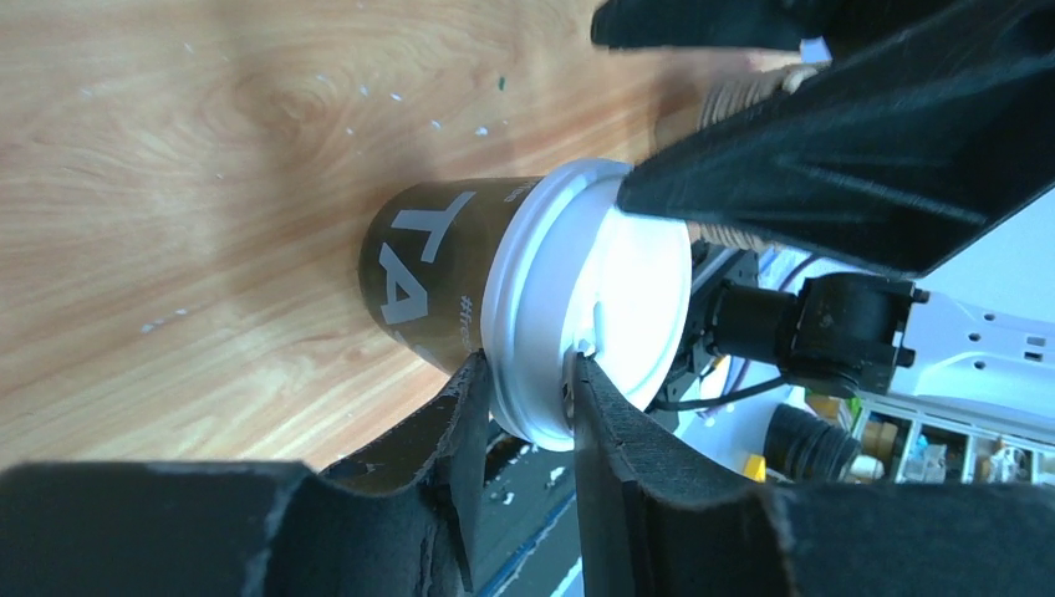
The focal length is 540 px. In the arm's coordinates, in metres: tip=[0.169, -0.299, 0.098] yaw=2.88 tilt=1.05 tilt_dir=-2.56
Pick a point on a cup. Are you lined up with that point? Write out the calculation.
Cup: pixel (510, 268)
Where the gripper would land, going straight down: (430, 339)
Offset right in the picture: about -0.011 m, after correcting for the viewing angle (in raw pixels, the point is right of the landing spot)
Offset up in the picture: about 0.028 m
Picture right, in the arm's axes = (cos(yaw), sin(yaw)) = (cos(2.88), sin(2.88)) = (-0.966, 0.259)
Picture up, in the arm's axes = (-sin(yaw), cos(yaw)) = (-0.259, -0.966)
Move = offset right * picture right + offset up * picture up = -0.011 * (-0.966, 0.259) + 0.028 * (-0.259, -0.966) = (0.003, -0.030) m
Goal = tip + move = (0.169, -0.299) + (0.003, -0.030) = (0.172, -0.329) m
Distance to move = sqrt(0.003^2 + (-0.030)^2) = 0.030 m
Lined up (within 0.02 m)? 0.030 >= 0.02, so no
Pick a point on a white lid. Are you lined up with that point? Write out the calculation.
White lid: pixel (595, 286)
Where the gripper would land, going straight down: (430, 339)
Offset right in the picture: about 0.007 m
Offset up in the picture: about 0.023 m
Picture right, in the arm's axes = (cos(yaw), sin(yaw)) = (cos(2.88), sin(2.88)) = (-0.966, 0.259)
Picture up, in the arm's axes = (-sin(yaw), cos(yaw)) = (-0.259, -0.966)
Move = offset right * picture right + offset up * picture up = 0.007 * (-0.966, 0.259) + 0.023 * (-0.259, -0.966) = (-0.013, -0.020) m
Goal = tip + move = (0.169, -0.299) + (-0.013, -0.020) = (0.156, -0.319) m
Distance to move = sqrt((-0.013)^2 + (-0.020)^2) = 0.024 m
Lined up (within 0.02 m)? 0.024 >= 0.02, so no
